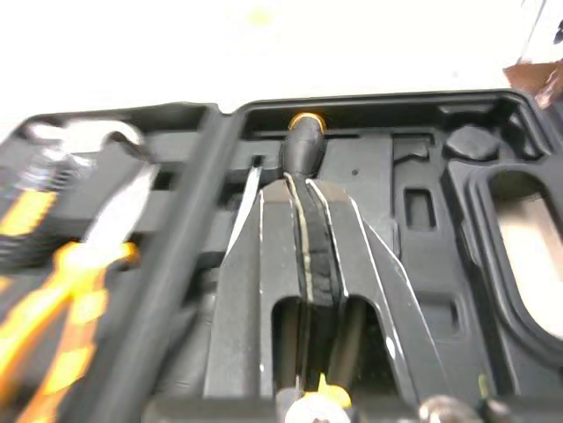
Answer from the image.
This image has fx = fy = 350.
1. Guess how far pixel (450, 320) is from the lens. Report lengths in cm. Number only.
14.5
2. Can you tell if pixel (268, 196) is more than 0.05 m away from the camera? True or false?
true
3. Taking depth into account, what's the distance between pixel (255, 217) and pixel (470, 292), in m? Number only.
0.123
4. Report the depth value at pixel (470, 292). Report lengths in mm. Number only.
151
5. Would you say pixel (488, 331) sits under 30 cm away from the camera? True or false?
true
